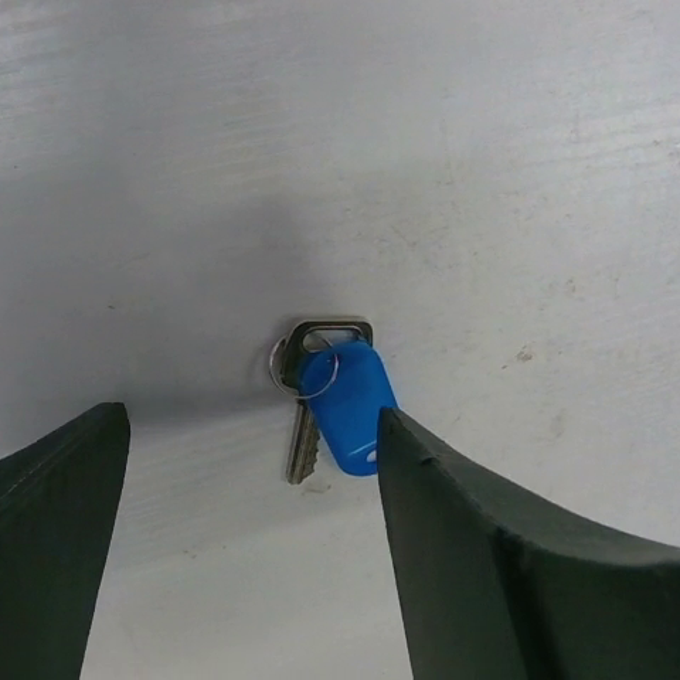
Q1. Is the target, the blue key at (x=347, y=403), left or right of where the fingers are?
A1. Right.

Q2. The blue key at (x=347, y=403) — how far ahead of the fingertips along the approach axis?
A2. 1.0cm.

